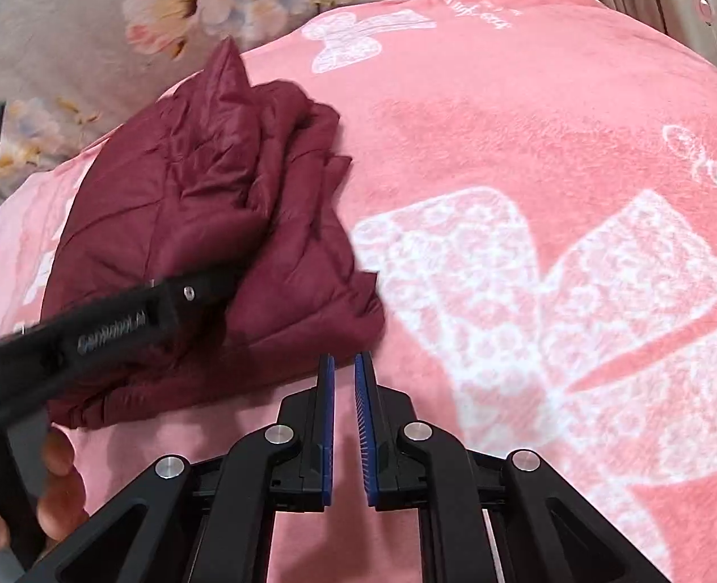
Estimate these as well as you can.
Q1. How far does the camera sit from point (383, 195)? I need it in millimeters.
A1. Looks like 241mm.

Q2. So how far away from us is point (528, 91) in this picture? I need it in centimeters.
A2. Its depth is about 26.8cm.

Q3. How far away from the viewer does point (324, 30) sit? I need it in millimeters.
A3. Depth: 537mm.

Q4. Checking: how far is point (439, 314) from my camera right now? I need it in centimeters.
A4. Depth: 18.2cm.

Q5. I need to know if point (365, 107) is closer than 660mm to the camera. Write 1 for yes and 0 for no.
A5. 1

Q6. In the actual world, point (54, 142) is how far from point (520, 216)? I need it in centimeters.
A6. 95.0cm

